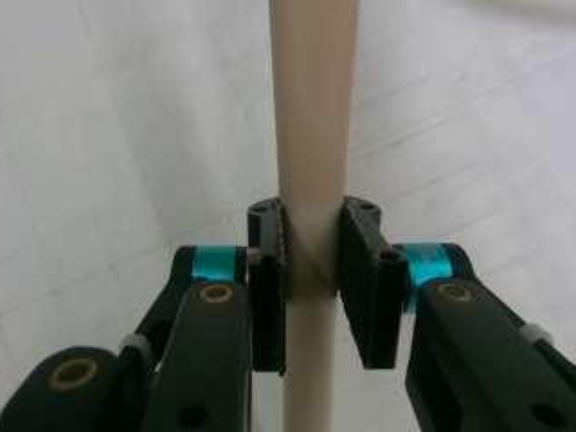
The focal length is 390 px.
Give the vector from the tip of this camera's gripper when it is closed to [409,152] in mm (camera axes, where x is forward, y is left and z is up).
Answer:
(43, -44, 31)

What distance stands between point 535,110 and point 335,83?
0.415 feet

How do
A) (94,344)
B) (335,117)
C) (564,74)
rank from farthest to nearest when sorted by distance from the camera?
1. (564,74)
2. (94,344)
3. (335,117)

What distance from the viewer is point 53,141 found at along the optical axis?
0.156 m

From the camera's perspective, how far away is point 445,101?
0.159m

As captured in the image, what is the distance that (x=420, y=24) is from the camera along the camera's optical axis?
0.165 m

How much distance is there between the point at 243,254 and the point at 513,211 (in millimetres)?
117

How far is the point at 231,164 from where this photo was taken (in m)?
0.154

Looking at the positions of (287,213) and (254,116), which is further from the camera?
(254,116)

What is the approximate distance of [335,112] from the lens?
7.4 cm

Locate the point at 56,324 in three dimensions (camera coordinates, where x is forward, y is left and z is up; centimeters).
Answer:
(14.3, 8.7, -4.1)

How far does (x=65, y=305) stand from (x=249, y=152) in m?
0.091

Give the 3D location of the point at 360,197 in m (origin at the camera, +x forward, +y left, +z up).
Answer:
(0.152, -0.028, 0.007)

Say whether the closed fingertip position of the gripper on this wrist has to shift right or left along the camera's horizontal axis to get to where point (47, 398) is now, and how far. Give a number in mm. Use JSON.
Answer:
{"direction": "left", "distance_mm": 33}

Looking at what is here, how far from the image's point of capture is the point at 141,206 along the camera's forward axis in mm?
151

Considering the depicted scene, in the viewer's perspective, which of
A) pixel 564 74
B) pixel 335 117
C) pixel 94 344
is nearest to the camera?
pixel 335 117

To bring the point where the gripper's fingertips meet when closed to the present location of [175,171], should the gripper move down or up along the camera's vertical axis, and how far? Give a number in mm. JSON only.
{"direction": "up", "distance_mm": 24}

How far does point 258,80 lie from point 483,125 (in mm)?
92

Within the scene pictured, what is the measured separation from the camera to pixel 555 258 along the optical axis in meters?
0.148

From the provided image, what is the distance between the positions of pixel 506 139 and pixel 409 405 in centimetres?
10.7

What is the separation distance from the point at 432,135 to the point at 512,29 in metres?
0.058

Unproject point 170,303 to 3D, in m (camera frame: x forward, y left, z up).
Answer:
(0.072, 0.022, -0.016)

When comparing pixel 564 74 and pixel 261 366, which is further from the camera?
pixel 564 74

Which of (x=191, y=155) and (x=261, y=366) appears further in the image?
(x=191, y=155)

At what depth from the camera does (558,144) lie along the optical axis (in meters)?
0.156

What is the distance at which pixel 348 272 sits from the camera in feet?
0.292

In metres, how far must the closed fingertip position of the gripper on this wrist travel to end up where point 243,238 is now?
0.041
